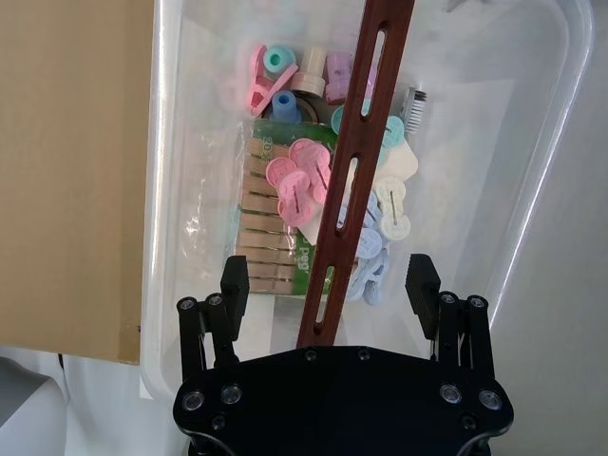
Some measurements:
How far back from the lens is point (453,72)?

325 millimeters

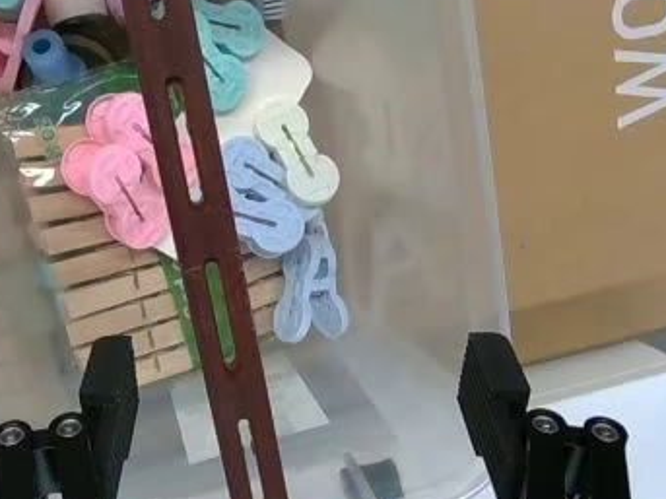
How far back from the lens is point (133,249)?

340 millimeters

